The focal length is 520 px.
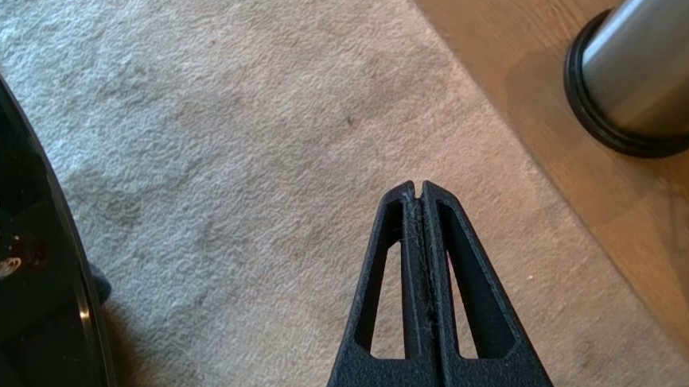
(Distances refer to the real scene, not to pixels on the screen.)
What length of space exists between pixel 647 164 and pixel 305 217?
1.603 ft

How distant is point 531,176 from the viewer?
0.718 m

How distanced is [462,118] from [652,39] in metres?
0.253

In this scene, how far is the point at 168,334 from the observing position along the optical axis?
686 millimetres

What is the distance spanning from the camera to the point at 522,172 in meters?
0.720

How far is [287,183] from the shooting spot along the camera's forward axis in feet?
2.395

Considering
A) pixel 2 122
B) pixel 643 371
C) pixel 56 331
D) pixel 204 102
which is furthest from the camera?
pixel 204 102

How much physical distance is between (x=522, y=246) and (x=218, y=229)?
415 millimetres

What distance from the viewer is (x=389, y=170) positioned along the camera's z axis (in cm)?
72.9

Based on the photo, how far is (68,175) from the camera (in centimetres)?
74.7

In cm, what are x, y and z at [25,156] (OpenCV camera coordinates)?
(-16.1, -1.8, 27.4)

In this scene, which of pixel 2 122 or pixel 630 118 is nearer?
pixel 2 122

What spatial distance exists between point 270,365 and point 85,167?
15.00 inches

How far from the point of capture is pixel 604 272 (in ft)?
2.225

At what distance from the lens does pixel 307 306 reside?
68.6cm

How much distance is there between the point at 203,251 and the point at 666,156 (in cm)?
65.9

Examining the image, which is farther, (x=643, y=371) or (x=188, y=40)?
(x=188, y=40)

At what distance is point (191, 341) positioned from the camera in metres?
0.682

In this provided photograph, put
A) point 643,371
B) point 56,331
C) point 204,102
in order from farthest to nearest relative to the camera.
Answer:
point 204,102 > point 643,371 > point 56,331

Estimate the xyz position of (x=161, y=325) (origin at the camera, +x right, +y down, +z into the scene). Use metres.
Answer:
(-0.242, 0.176, 0.690)

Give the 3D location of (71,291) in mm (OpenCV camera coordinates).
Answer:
(-130, 47, 252)

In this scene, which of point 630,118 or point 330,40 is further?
point 330,40

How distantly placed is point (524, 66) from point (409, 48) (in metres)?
0.172
